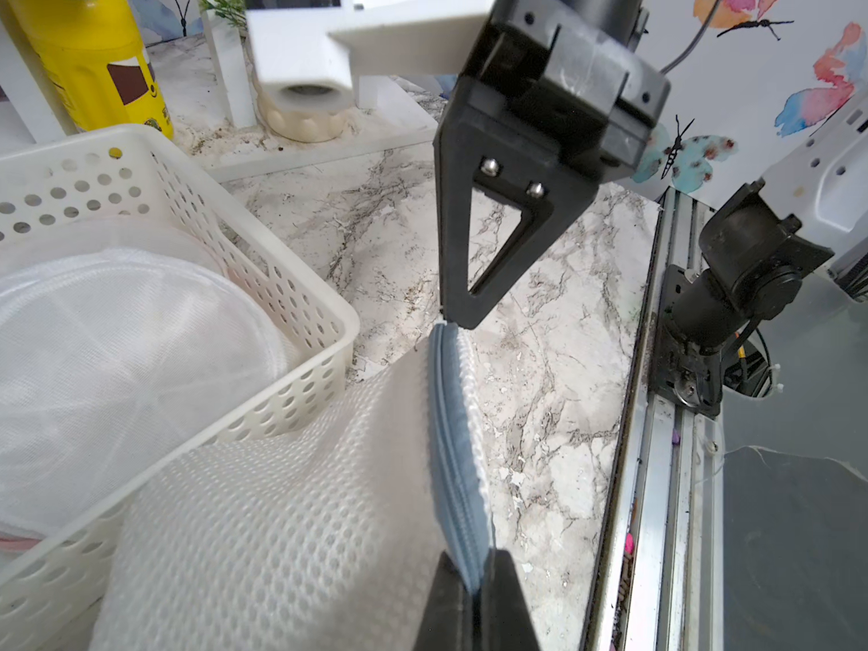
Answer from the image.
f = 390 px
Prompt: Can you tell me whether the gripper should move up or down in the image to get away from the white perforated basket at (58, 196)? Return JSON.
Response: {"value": "down"}

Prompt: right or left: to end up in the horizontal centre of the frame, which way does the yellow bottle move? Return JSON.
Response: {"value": "right"}

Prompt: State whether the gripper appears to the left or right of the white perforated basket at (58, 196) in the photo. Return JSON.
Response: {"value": "right"}

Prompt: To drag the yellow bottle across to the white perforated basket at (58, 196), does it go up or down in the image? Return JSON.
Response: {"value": "down"}

